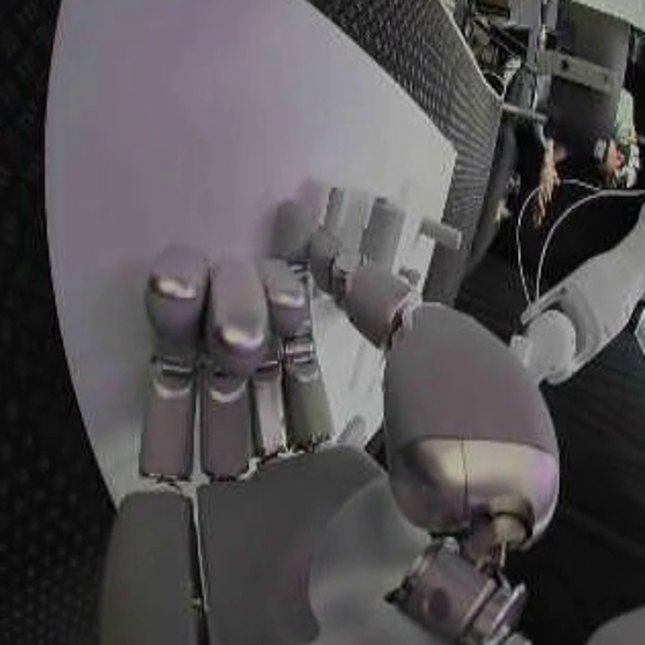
**Estimate, in the real 3D scene, the distance from pixel column 150, row 254 to the board at pixel column 160, row 107. Roughly is fine.**
about 4 centimetres

**How far away does the board at pixel column 160, row 107 sit from the point where this was shot? Roughly is fine.**
about 7 centimetres

**I want to know how far pixel column 407, row 162 is from the camera. Roughly is fine.**
about 20 centimetres

**How far off is pixel column 150, row 254 from whoever took this picture? Roughly is fine.**
about 9 centimetres

